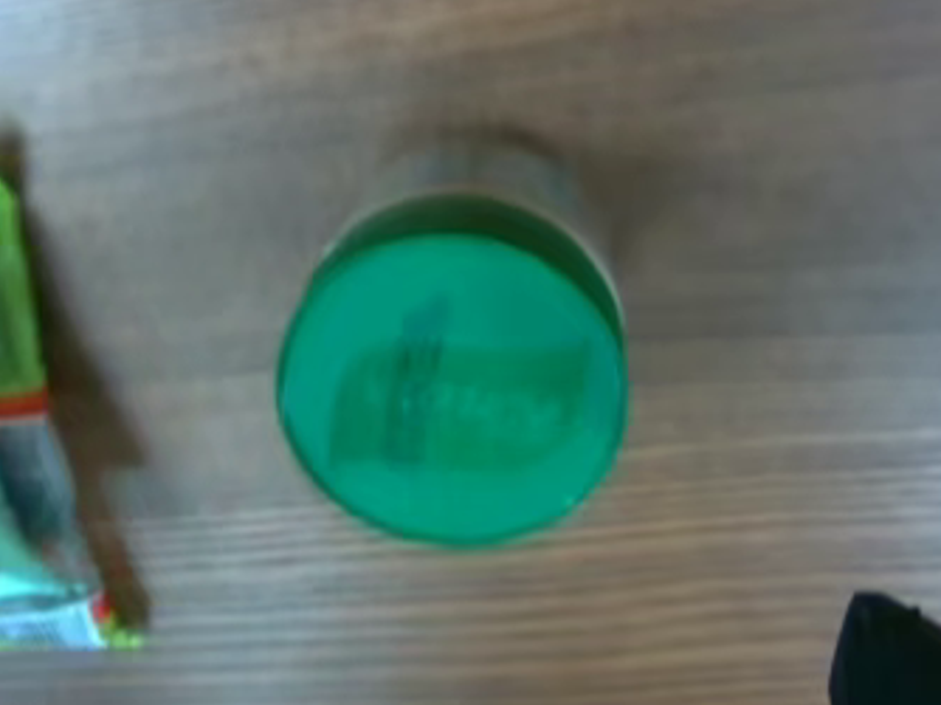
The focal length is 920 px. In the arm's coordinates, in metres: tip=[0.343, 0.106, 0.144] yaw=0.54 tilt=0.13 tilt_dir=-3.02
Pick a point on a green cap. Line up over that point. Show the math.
Green cap: at (449, 368)
Going straight down, the gripper lands at: (445, 350)
Error right in the image: about 0.001 m
Error up in the image: about -0.003 m
Image right, in the arm's axes = (cos(yaw), sin(yaw)) = (cos(0.54), sin(0.54)) = (0.858, 0.514)
Image up, in the arm's axes = (-sin(yaw), cos(yaw)) = (-0.514, 0.858)
Move = error right * image right + error up * image up = 0.001 * (0.858, 0.514) + (-0.003) * (-0.514, 0.858) = (0.002, -0.002) m
New position = tip + move = (0.343, 0.106) + (0.002, -0.002) = (0.345, 0.104) m
Length of the move = sqrt(0.002^2 + (-0.002)^2) = 0.003 m
Lined up before the move (within 0.02 m)? 0.003 < 0.02, so yes
